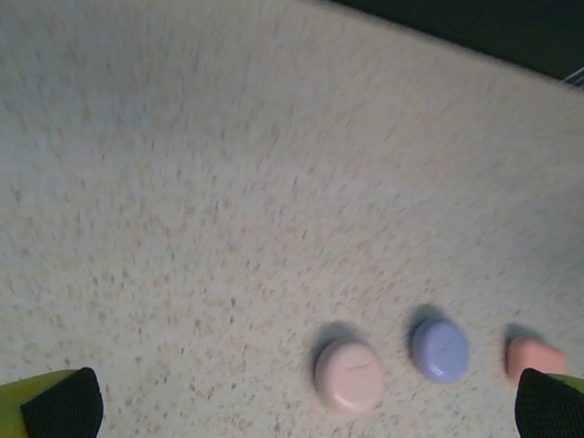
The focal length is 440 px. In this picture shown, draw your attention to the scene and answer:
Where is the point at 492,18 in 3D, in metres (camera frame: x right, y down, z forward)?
(0.203, -0.202, 0.438)

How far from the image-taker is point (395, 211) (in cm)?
36.5

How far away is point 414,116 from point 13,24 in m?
0.318

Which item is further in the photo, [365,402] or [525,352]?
[525,352]

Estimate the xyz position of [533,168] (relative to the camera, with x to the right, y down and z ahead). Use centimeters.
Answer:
(26.5, -5.6, 47.0)

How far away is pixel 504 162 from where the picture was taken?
0.449 meters

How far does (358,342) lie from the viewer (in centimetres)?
29.0

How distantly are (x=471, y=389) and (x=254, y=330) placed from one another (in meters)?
0.195

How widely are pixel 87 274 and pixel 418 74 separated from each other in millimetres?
347

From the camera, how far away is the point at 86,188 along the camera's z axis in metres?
0.264

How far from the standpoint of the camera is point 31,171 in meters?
0.253

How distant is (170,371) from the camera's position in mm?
254

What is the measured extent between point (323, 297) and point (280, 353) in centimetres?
5.1

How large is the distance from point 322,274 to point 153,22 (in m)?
0.217

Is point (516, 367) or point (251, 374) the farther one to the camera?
point (516, 367)

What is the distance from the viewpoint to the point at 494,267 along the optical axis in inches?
15.67

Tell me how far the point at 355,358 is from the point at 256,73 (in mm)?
225

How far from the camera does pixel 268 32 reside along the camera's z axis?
0.360 metres

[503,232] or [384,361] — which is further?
[503,232]

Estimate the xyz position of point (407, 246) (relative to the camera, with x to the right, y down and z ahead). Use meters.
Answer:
(0.096, 0.023, 0.359)

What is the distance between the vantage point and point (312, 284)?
0.311 metres

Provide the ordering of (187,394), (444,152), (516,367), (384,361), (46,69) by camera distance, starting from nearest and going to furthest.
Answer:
(187,394), (46,69), (384,361), (516,367), (444,152)

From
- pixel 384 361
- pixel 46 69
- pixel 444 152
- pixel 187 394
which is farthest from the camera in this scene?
pixel 444 152
